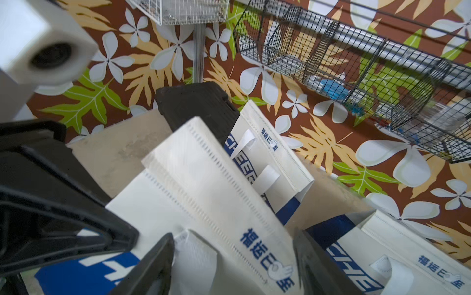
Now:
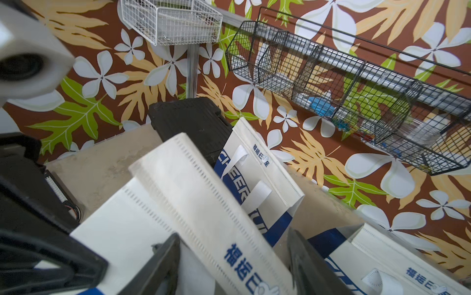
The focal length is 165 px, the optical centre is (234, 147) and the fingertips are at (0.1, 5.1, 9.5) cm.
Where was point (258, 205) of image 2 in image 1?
[265, 189]
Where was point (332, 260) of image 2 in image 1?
[339, 246]
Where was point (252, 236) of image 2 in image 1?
[268, 221]
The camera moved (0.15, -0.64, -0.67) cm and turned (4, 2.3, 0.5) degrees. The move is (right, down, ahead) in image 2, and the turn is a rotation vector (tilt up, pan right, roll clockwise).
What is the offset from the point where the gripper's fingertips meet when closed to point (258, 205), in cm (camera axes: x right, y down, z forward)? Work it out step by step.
Same point in image 1: (265, 189)
Lens distortion: small
Corrected for the turn = (265, 189) rotated by (-4, -2.3, -0.5) degrees = (259, 201)
Parallax in y = 201 − 205 = -4 px, too small to triangulate
Estimated depth ≈ 28.4 cm
Right of the camera ≈ 4.1 cm
Down from the camera ≈ 9.3 cm
Offset = (right, down, depth) − fingertips = (4.1, 9.3, 28.4) − (0.1, 5.1, 9.5) = (4.0, 4.2, 18.9) cm
Between the fingers? no
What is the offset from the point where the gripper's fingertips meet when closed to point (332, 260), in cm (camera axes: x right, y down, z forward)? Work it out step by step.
Same point in image 1: (339, 246)
Lens distortion: small
Corrected for the turn = (339, 246) rotated by (-4, -2.3, -0.5) degrees = (335, 259)
Parallax in x = 335 − 332 = 3 px, too small to triangulate
Estimated depth ≈ 27.3 cm
Right of the camera ≈ 16.2 cm
Down from the camera ≈ 17.5 cm
Offset = (right, down, depth) − fingertips = (16.2, 17.5, 27.3) − (0.1, 5.1, 9.5) = (16.1, 12.4, 17.8) cm
Between the fingers? no
